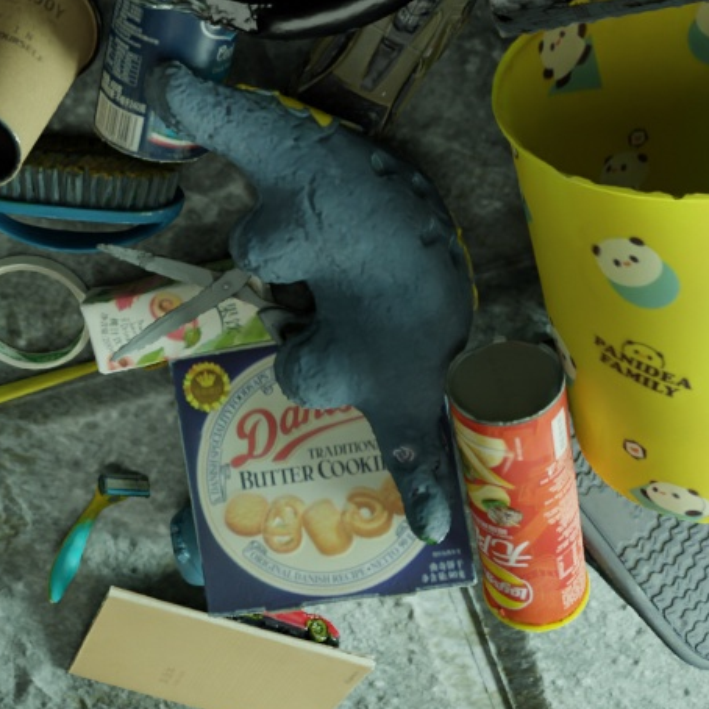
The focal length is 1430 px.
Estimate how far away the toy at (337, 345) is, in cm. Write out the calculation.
Edges: (221, 83), (431, 544)
Real size parallel to the image plane ≈ 30.5 cm
Apparent size = sqrt((431 - 221)^2 + (544 - 83)^2) = 507 px
Depth = focal length * real size / apparent size = 1430 * 30.5 / 507 = 86.0 cm
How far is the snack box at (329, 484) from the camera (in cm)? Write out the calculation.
Edges: (170, 531), (468, 531)
Real size parallel to the image plane ≈ 19.9 cm
Apparent size = 468 - 170 = 298 px
Depth = focal length * real size / apparent size = 1430 * 19.9 / 298 = 95.5 cm
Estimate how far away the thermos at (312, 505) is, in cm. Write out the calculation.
Edges: (188, 509), (463, 511)
Real size parallel to the image plane ≈ 19.7 cm
Apparent size = sqrt((463 - 188)^2 + (511 - 509)^2) = 275 px
Depth = focal length * real size / apparent size = 1430 * 19.7 / 275 = 102.4 cm
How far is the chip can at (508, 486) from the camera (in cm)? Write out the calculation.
Edges: (499, 341), (536, 630)
Real size parallel to the image plane ≈ 18.2 cm
Apparent size = sqrt((536 - 499)^2 + (630 - 341)^2) = 291 px
Depth = focal length * real size / apparent size = 1430 * 18.2 / 291 = 89.4 cm
